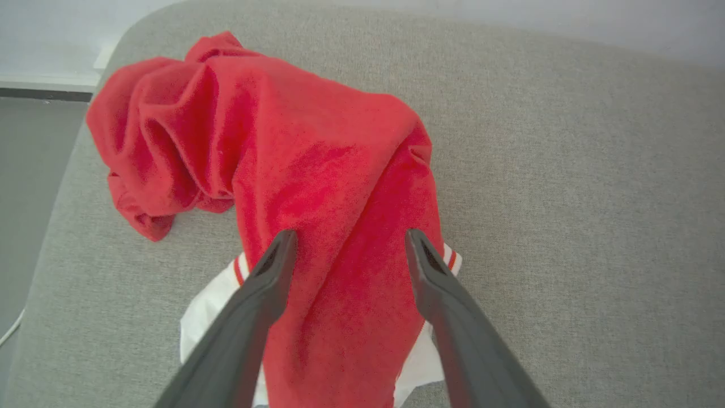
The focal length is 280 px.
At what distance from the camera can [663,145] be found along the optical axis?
24.0cm

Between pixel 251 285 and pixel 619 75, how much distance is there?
380mm

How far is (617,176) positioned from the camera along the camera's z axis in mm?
222

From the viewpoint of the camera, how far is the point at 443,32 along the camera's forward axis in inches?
11.03

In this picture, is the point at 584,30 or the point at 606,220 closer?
the point at 606,220

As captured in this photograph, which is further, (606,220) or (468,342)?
(606,220)

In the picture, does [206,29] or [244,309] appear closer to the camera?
[244,309]

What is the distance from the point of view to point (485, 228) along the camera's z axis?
0.651ft

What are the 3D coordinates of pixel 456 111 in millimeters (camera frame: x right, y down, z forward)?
(82, -73, 239)

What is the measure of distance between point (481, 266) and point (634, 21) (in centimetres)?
38.4

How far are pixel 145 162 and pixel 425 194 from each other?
154 mm

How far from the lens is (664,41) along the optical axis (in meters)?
0.33

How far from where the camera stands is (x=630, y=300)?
185mm

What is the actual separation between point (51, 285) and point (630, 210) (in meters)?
0.44

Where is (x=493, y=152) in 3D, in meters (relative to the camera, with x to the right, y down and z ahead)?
(0.107, -0.036, 0.224)

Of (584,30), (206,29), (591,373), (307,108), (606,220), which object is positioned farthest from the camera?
(584,30)

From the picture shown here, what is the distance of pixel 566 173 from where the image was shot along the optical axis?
22.0cm

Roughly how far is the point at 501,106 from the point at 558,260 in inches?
5.34

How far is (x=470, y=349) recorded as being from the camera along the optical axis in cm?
6.1

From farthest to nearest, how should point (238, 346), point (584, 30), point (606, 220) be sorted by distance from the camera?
point (584, 30)
point (606, 220)
point (238, 346)

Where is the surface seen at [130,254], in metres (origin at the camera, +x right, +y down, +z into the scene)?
(-0.166, 0.042, 0.199)

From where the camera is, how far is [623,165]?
22.7 centimetres

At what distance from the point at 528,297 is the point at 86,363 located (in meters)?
0.30
